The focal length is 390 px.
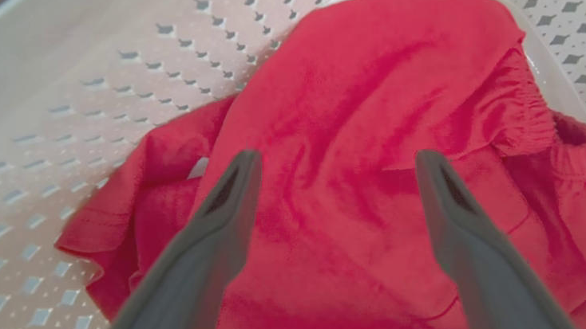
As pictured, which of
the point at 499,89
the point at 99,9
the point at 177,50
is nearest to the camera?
the point at 99,9

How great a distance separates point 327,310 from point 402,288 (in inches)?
1.39

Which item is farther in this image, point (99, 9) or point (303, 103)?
point (303, 103)

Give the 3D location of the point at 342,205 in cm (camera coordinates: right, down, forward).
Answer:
(2.2, 1.8, 17.7)

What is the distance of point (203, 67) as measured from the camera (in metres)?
0.161

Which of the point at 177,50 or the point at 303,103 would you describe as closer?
the point at 177,50

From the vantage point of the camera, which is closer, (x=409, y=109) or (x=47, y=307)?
(x=409, y=109)

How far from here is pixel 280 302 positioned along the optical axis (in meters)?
0.190

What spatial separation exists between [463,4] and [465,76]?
0.030 meters

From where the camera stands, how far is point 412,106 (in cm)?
16.4

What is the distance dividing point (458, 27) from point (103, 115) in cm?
14.1

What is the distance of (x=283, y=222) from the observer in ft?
0.606

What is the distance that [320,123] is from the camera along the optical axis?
0.561 feet

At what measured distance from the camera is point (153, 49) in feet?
0.410

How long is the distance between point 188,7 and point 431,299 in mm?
154

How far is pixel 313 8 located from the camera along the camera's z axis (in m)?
0.158

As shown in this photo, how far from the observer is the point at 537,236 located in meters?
0.185

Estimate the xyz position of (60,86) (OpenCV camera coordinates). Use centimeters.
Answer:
(-6.5, -2.2, 11.7)

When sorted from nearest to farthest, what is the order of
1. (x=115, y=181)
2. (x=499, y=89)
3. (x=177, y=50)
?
(x=177, y=50) < (x=499, y=89) < (x=115, y=181)

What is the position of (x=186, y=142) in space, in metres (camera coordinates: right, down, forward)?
(-0.050, -0.011, 0.195)

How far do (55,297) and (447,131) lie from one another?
0.197m

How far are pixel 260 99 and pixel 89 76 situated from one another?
6.7 centimetres

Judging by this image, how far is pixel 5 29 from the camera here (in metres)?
0.085
